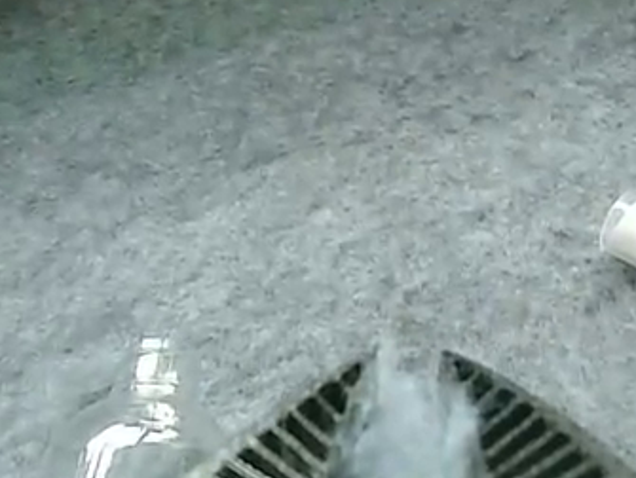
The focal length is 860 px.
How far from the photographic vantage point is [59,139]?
318mm

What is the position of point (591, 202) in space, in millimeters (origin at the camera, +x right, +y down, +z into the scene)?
(84, -12, 258)

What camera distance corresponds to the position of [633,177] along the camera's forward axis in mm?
262

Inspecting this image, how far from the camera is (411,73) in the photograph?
0.313 metres

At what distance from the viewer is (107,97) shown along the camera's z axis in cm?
33.1

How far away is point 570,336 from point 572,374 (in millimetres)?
12

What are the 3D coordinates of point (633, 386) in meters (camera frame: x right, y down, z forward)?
(0.081, 0.038, 0.214)

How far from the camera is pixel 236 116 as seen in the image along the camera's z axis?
312mm

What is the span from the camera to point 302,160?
0.291 m

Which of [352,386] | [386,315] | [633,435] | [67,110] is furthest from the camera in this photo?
[67,110]

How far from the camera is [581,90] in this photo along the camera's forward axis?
0.292 m

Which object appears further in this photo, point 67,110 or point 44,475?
point 67,110

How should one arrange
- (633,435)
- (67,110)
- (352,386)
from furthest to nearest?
(67,110)
(633,435)
(352,386)

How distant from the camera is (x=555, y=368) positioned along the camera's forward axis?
0.726ft

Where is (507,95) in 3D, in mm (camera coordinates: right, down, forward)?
(67, -51, 297)

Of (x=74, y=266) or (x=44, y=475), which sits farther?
(x=74, y=266)

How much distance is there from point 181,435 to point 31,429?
4.1cm

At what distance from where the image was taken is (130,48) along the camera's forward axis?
34.9 cm

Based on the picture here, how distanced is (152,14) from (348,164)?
128 mm

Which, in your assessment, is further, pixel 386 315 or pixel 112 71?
pixel 112 71

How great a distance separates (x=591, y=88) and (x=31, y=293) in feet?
0.638

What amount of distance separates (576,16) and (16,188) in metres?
0.211

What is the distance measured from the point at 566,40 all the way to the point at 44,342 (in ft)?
0.676
